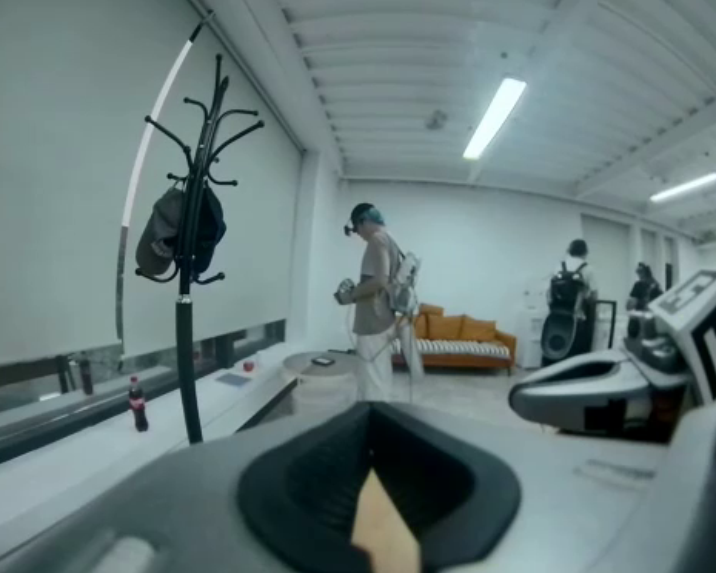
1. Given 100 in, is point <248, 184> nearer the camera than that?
yes
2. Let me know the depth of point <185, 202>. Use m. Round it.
0.60
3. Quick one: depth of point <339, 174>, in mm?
3379
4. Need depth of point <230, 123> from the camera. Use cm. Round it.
133
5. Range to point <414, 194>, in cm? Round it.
327
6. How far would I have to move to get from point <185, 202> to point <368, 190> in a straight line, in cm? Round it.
311
